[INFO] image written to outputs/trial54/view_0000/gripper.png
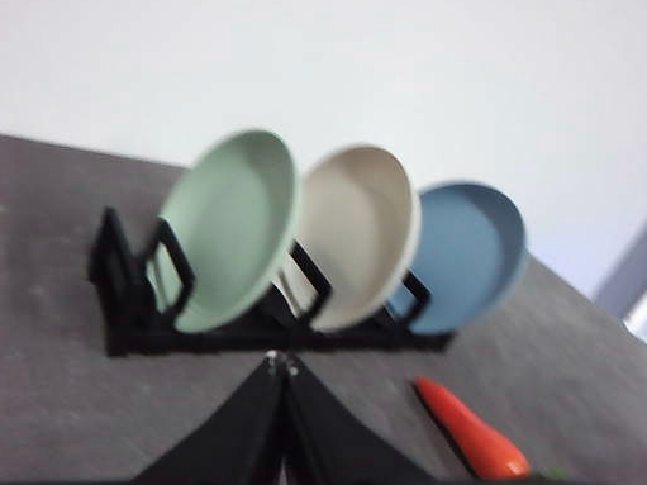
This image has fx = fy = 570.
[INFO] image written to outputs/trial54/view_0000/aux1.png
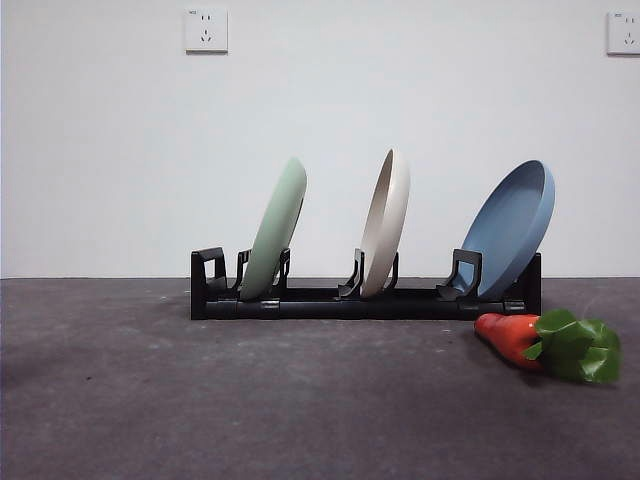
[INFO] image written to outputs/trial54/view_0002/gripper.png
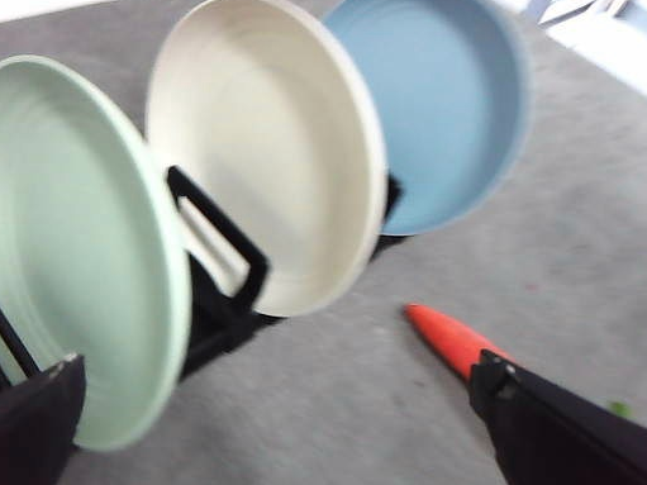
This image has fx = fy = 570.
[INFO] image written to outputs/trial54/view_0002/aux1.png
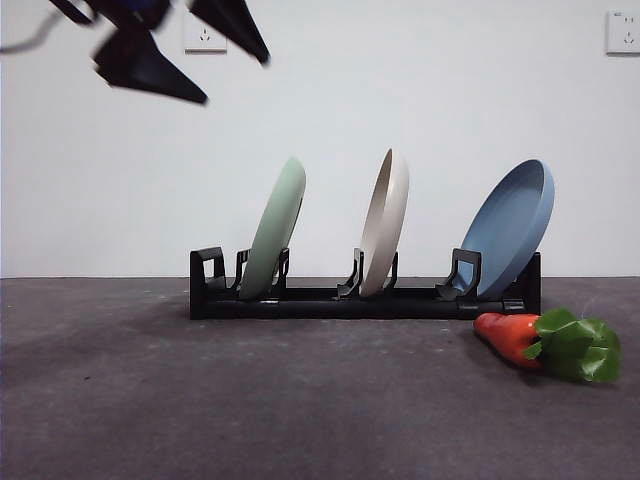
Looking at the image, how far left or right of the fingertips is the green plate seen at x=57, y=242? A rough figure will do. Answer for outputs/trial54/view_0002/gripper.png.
left by 5 inches
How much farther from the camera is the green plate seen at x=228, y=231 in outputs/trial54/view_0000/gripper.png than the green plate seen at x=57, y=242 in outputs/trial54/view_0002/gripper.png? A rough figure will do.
8 inches
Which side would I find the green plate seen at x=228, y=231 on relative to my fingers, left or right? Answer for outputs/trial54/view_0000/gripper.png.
left
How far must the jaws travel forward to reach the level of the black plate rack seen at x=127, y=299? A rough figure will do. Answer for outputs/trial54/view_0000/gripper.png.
12 inches
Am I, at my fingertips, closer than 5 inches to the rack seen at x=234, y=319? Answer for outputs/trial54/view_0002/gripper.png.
no
